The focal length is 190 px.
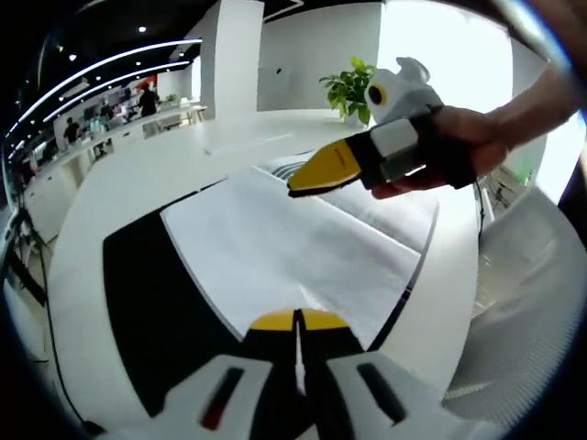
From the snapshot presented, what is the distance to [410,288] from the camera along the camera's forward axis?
0.162 metres

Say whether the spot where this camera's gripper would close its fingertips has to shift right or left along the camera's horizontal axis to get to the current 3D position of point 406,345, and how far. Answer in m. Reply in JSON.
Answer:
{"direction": "right", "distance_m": 0.089}

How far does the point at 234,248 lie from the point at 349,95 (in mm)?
853

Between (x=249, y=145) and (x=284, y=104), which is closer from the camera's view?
(x=249, y=145)

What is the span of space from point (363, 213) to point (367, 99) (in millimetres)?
143

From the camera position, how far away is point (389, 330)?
0.129 metres

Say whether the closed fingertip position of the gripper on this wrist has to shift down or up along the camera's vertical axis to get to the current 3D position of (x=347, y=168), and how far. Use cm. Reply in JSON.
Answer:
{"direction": "up", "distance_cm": 9.2}

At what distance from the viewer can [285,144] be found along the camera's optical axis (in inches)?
19.31

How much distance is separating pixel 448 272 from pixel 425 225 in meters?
0.080

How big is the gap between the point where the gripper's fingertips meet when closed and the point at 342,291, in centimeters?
5.6

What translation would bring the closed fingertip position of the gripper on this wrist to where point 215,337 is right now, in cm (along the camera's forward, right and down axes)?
(0.4, -6.6, 3.3)

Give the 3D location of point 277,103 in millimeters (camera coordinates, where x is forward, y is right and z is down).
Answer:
(2955, -339, -2063)

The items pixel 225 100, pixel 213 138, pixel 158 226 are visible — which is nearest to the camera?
pixel 158 226

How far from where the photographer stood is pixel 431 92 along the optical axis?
11.8cm

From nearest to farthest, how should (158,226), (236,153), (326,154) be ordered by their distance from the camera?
(326,154) < (158,226) < (236,153)

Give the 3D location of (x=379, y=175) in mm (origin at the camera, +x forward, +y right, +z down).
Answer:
(138, 65, -35)

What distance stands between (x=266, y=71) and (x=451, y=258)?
12.433 ft

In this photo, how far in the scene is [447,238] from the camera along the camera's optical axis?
224mm

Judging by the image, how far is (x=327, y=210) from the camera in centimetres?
24.3

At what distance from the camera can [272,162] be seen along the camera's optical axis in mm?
349

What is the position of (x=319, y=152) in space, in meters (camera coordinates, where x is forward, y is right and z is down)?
(0.122, 0.015, -0.044)

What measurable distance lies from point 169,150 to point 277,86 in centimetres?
311.8

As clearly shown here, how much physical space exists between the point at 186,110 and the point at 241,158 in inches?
88.10

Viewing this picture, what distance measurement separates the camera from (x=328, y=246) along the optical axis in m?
0.199

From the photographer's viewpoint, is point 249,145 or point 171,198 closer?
point 171,198

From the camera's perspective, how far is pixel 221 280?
161 millimetres

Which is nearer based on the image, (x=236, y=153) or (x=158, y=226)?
(x=158, y=226)
